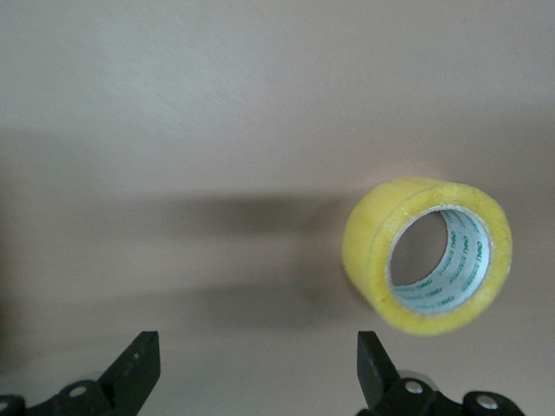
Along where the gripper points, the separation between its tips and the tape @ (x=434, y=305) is 84 millimeters.
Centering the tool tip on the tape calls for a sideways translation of 126 millimeters to the right.
